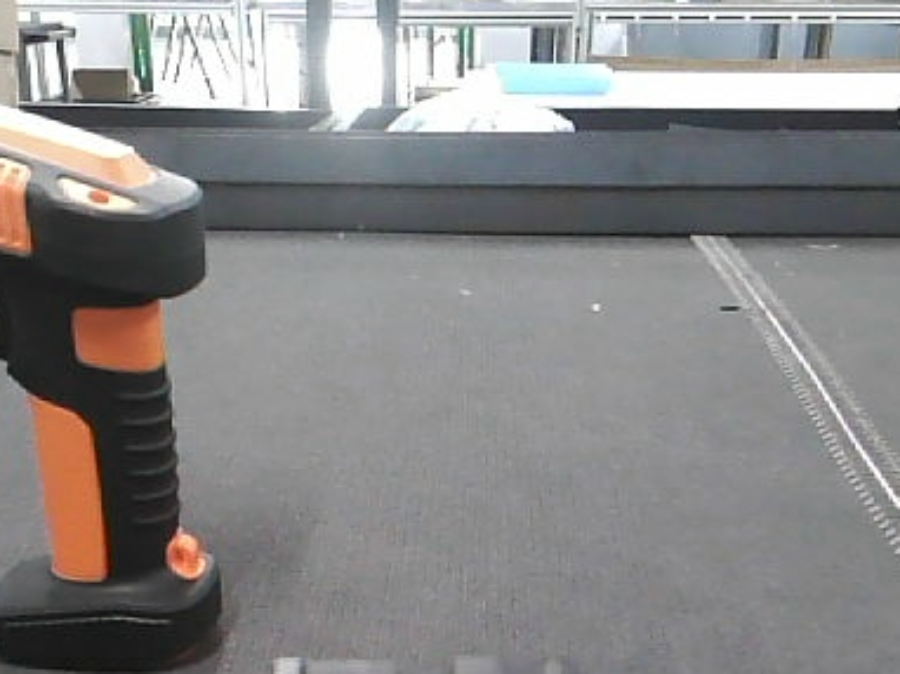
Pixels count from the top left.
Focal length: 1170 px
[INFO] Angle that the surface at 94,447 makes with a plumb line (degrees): 4 degrees
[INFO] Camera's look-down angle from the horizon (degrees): 18 degrees
